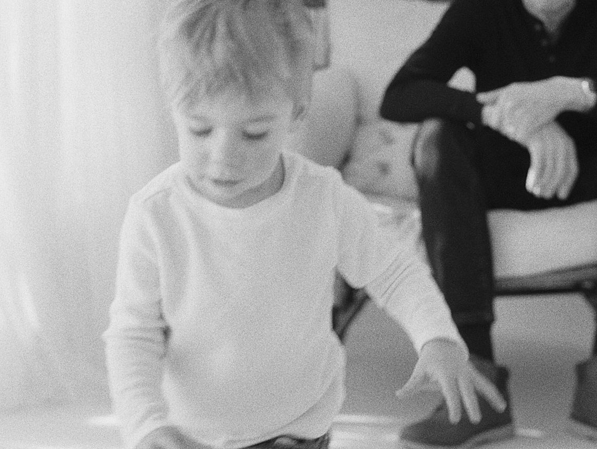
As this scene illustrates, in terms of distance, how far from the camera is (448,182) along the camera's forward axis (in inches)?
92.3

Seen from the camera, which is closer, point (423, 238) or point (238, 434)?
point (238, 434)

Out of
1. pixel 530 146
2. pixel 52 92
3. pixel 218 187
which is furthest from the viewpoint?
pixel 52 92

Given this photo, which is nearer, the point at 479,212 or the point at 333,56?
the point at 479,212

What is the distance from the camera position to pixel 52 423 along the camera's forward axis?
8.39 feet

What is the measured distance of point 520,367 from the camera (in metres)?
2.92

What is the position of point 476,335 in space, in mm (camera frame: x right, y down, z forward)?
(293, 183, 2360)

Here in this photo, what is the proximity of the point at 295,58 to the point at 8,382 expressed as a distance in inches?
59.6

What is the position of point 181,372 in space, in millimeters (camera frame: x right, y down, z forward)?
(-110, 140, 1367)

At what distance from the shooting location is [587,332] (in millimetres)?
3096

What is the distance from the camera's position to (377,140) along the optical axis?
2760 mm

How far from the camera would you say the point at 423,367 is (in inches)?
52.0

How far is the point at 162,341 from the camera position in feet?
4.45

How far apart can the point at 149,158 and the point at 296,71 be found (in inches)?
63.3

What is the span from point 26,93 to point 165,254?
4.72 ft

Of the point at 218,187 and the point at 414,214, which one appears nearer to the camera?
the point at 218,187

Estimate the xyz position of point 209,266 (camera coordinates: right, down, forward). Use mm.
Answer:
(-82, 39, 1344)

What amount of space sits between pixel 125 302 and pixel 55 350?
140 cm

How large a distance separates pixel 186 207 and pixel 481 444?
113cm

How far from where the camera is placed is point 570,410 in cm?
255

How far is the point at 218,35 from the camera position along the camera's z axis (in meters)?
1.27

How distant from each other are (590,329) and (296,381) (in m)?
1.83

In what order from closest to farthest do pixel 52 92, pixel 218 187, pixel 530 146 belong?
pixel 218 187, pixel 530 146, pixel 52 92
